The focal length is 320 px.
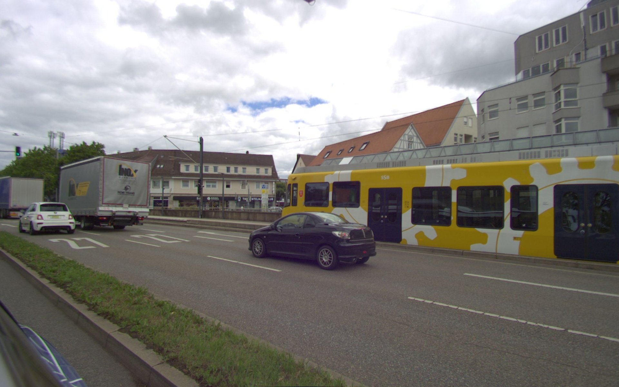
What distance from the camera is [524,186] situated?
34.7ft

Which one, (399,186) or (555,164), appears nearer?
(555,164)

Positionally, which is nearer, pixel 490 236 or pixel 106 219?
pixel 490 236

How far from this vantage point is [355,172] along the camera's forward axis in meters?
14.6

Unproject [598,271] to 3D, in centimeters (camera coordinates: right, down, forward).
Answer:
(772, 203, 845)

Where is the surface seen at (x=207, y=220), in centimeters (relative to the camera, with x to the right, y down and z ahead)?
(-870, 243, 2876)

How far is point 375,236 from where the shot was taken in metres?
6.93

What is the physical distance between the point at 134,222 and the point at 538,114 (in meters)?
34.6

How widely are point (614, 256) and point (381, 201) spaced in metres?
7.27

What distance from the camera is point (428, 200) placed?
14672 mm

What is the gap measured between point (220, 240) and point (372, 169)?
7301mm

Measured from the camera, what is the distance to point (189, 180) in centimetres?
6101

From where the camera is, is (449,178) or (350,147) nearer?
(449,178)

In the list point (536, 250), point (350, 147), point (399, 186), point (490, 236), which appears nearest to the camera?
point (536, 250)

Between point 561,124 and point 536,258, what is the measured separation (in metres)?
28.2

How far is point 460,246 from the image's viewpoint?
11.7 meters

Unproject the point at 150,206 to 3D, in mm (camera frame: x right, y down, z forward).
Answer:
(-8264, 748, 17217)

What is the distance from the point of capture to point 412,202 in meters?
12.9

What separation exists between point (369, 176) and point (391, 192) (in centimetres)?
119

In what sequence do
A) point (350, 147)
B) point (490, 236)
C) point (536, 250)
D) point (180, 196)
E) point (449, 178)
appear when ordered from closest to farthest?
point (536, 250)
point (490, 236)
point (449, 178)
point (350, 147)
point (180, 196)

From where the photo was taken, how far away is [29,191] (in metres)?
30.1

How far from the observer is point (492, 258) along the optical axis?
33.7ft

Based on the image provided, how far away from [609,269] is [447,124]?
139 feet
